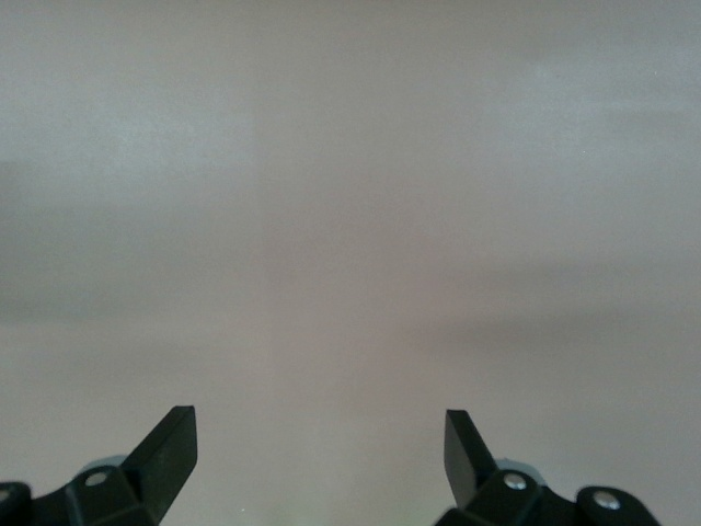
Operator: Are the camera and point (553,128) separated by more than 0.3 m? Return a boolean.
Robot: true
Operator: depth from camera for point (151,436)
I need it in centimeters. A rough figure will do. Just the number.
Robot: 13
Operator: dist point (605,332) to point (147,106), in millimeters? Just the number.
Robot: 686
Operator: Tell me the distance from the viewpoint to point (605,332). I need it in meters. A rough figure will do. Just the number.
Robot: 0.59
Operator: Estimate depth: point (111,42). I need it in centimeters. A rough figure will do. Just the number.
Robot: 52
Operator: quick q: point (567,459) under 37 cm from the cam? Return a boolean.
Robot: false
